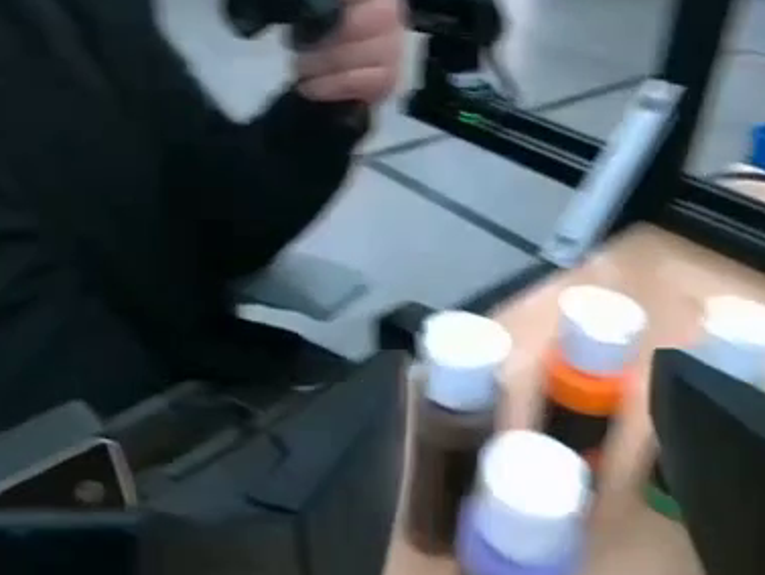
**would 9.9 cm of forward travel leave the gripper short of the purple paint bottle near (x=520, y=525)**
no

**Check whether the end effector's approach axis comes within 3 cm of the purple paint bottle near (x=520, y=525).**
no

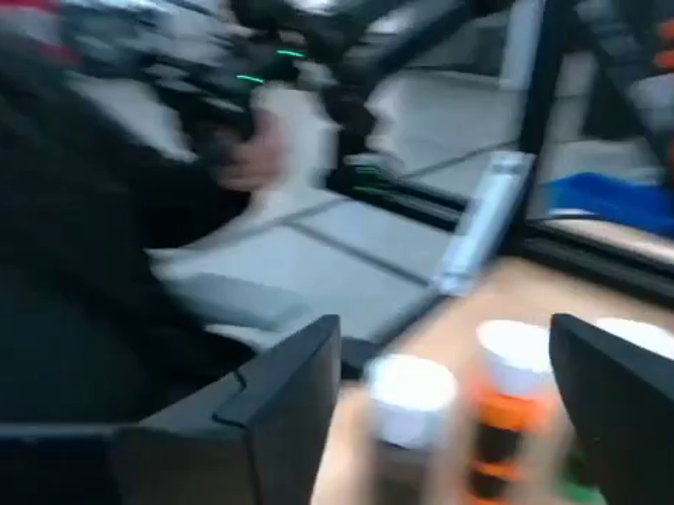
**would 2 cm of forward travel leave the gripper short of the bottles**
yes

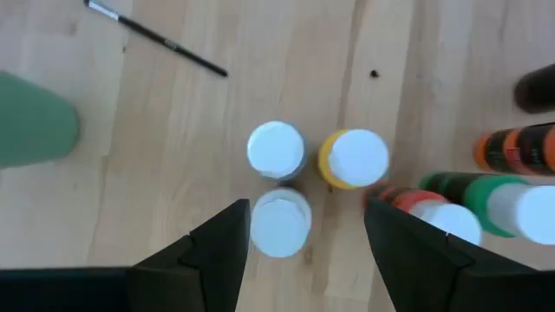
**would 5 cm of forward travel leave the gripper short of the yellow bottle near (x=353, y=159)**
no

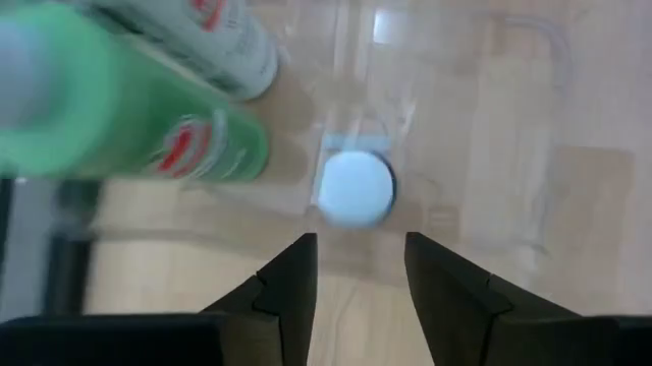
**would 4.5 cm of forward travel leave the gripper short of the larger white bottle near (x=219, y=46)**
yes

